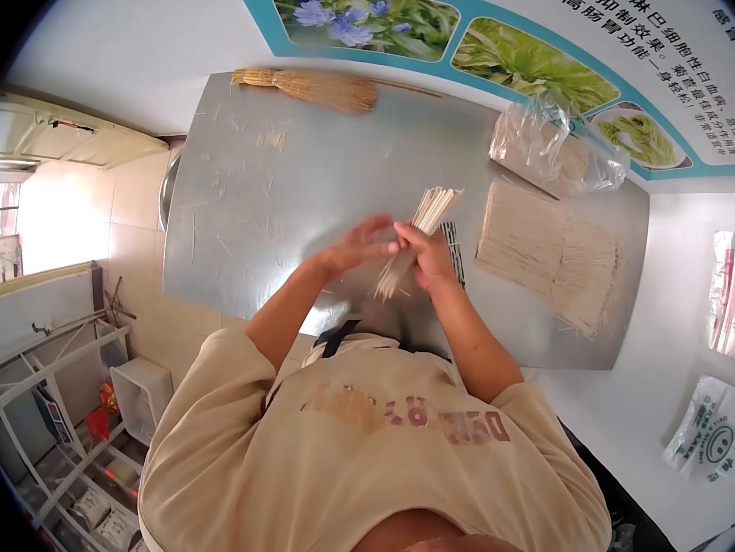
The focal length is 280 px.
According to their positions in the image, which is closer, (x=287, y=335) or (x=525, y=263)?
(x=287, y=335)

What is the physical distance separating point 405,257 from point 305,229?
306 mm

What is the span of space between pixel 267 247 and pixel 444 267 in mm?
453

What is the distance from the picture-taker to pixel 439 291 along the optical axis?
0.44 meters

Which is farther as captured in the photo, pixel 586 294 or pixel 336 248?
pixel 586 294

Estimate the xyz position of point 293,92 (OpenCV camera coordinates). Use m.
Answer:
(-0.201, -0.471, 0.602)

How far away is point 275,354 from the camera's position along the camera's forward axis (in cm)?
42.3

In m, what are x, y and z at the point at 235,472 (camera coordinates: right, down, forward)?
(-0.110, 0.156, 0.168)

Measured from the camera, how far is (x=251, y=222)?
0.68 m

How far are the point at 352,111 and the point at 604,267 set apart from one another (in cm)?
88.2

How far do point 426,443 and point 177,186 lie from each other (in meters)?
0.87

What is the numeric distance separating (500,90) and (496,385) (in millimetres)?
626

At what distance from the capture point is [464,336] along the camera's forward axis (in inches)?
16.33

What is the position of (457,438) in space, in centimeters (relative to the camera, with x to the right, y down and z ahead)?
(9.8, 18.5, 27.0)

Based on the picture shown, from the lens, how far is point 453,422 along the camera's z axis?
0.987ft

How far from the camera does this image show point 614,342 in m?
0.72

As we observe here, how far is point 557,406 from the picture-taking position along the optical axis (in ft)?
3.28

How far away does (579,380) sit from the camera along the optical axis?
0.88 metres

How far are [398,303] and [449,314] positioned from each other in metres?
0.41

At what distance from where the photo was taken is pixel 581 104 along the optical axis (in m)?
0.41
